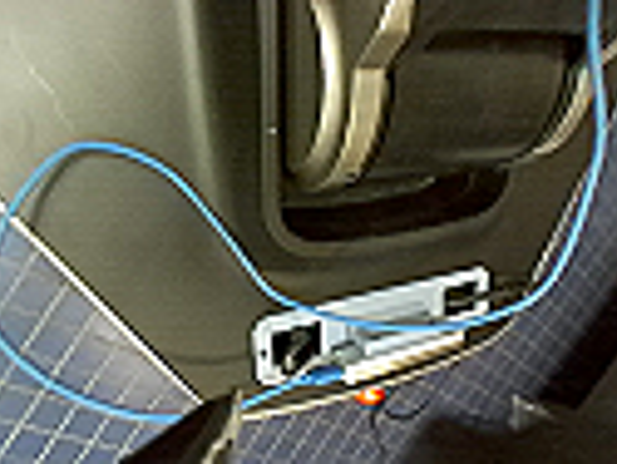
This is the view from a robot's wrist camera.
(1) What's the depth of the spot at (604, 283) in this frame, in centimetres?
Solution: Its depth is about 114.3 centimetres.
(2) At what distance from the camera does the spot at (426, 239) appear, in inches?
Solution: About 13.0 inches.
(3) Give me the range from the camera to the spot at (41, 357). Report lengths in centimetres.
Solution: It's about 57.0 centimetres away.
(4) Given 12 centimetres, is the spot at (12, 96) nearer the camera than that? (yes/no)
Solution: No.
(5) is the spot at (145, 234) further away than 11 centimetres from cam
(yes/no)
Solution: Yes.
